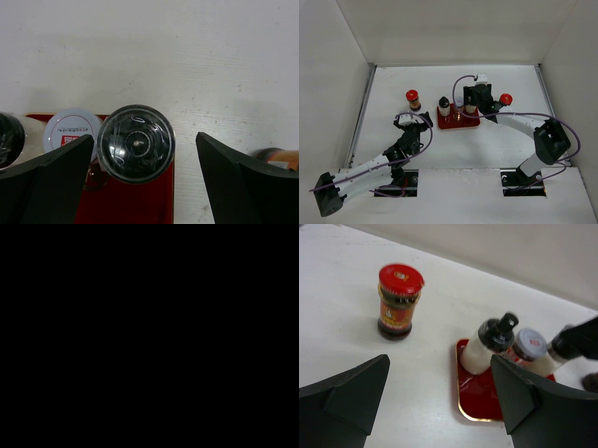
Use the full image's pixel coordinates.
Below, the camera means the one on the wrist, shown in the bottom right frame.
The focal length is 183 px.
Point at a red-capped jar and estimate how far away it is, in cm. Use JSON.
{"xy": [398, 301], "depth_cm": 26.9}
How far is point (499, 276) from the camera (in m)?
0.661
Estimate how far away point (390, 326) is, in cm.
32.0
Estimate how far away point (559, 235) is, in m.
0.532
